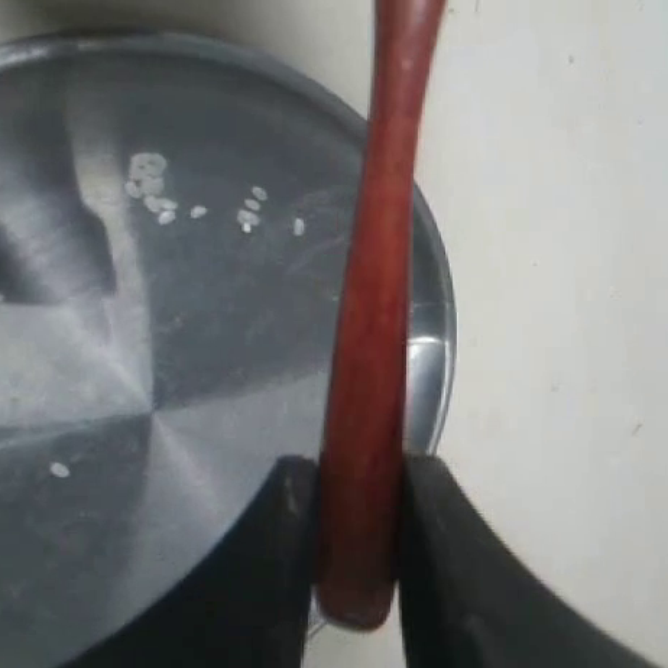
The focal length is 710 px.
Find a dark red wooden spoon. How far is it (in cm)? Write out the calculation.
Position in the image: (362, 447)
Edges: (340, 309), (407, 315)
Size in pixels = √((407 - 340)² + (315 - 309)²) = 67 px
Physical size ≈ 1.0 cm
Distance = focal length · physical size / size in pixels = 710 · 1.0 / 67 = 10.6 cm
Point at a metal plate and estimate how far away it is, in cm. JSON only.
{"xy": [114, 367], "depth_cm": 19.5}
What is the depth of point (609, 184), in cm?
30.9
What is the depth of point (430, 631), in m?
0.083
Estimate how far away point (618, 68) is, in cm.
29.1
